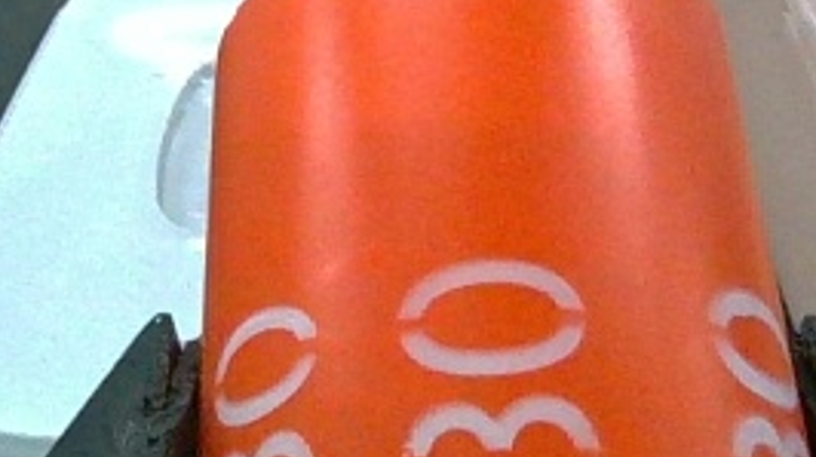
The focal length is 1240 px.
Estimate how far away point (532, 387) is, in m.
0.075
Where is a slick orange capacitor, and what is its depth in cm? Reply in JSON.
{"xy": [486, 338], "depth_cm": 7.6}
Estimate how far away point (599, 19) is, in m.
0.092
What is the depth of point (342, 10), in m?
0.095
